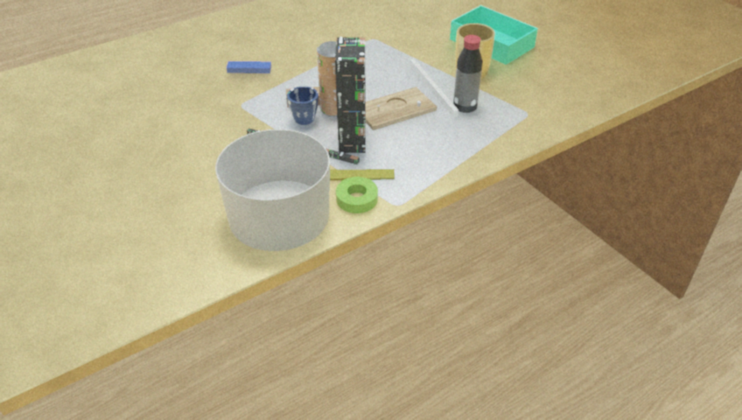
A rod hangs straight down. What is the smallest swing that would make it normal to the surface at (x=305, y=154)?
88 degrees
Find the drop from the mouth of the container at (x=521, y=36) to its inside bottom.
42 millimetres
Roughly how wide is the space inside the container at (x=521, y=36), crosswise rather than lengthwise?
99 millimetres
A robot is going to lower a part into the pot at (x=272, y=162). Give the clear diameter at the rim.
167 millimetres
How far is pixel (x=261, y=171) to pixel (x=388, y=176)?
213 millimetres
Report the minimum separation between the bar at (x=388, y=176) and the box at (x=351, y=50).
50 millimetres
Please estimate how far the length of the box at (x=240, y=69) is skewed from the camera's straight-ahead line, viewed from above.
89 degrees
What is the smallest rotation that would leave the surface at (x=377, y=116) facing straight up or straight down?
0 degrees
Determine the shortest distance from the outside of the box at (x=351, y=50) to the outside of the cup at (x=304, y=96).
44 millimetres
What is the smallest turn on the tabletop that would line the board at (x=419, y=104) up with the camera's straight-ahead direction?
62 degrees
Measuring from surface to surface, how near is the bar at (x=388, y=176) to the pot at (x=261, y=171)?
26 millimetres
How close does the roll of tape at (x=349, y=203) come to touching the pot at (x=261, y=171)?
14 millimetres
